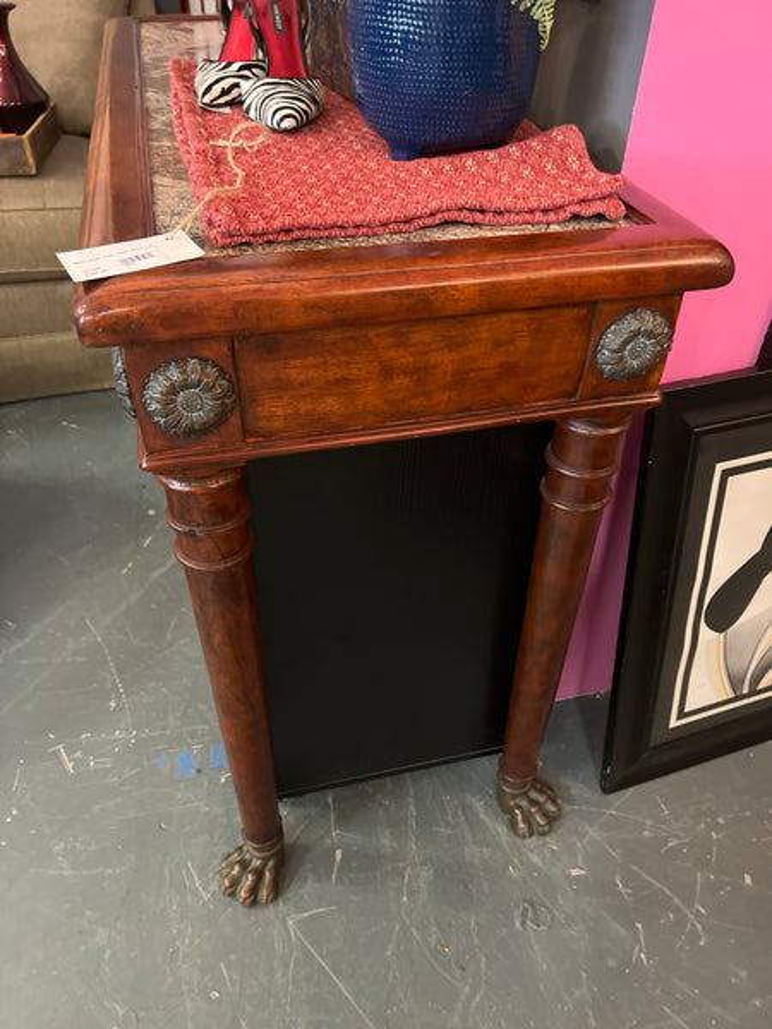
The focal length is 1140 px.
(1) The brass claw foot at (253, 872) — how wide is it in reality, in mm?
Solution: My estimate is 72 mm.
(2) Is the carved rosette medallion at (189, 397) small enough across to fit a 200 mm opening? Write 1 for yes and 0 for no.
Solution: 1
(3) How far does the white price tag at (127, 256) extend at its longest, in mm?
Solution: I'd say 103 mm.
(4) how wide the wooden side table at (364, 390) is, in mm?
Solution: Something like 491 mm.
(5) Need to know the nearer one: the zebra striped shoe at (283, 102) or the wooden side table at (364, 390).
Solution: The wooden side table.
